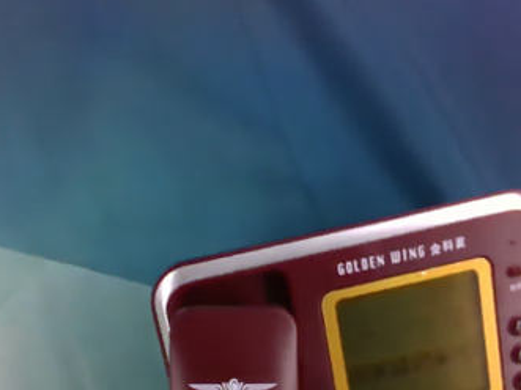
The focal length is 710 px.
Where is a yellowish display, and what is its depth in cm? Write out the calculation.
Location: (413, 332)
Edges: (332, 363), (496, 330)
Apparent size = sqrt((496 - 332)**2 + (363 - 330)**2) = 167 px
True size ~ 7.2 cm
Depth = focal length * true size / apparent size = 710 * 7.2 / 167 = 30.6 cm
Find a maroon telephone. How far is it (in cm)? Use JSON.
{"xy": [356, 338], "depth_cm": 29.7}
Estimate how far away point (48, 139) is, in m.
0.34
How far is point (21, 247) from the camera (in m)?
0.34
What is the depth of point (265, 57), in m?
0.35
